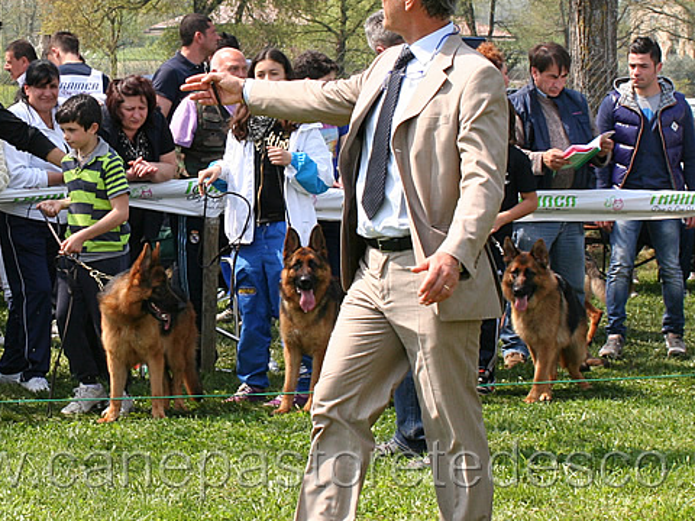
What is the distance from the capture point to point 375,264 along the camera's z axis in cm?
763

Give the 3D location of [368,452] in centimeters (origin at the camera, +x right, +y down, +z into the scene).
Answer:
(7, 68, 757)

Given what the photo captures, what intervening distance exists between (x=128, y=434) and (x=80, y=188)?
6.57 ft

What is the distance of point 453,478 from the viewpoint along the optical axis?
7.46 meters

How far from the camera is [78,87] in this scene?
1888 centimetres

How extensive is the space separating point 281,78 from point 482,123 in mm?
6738

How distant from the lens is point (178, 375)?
45.4 ft

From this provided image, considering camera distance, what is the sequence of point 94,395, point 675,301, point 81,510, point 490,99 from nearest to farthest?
point 490,99, point 81,510, point 94,395, point 675,301

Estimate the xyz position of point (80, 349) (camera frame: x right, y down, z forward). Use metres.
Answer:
(-1.76, 0.59, 14.02)

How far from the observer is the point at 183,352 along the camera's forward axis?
45.4 feet

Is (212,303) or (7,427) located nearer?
(7,427)

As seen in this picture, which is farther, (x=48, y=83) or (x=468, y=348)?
(x=48, y=83)

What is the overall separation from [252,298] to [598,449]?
3342 millimetres

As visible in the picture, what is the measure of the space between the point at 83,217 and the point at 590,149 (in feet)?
12.3

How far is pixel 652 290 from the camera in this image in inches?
956

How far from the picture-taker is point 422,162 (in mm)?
7248

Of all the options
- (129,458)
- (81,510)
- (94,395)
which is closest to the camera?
(81,510)

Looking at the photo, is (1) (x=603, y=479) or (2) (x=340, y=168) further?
(1) (x=603, y=479)

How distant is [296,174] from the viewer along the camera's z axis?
1353 centimetres

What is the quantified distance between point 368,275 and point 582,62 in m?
17.6

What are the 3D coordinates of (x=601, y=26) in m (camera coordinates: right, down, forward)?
(2.95, -2.72, 24.81)

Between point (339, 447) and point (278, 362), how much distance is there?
943 cm

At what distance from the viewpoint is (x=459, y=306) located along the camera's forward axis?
729 centimetres
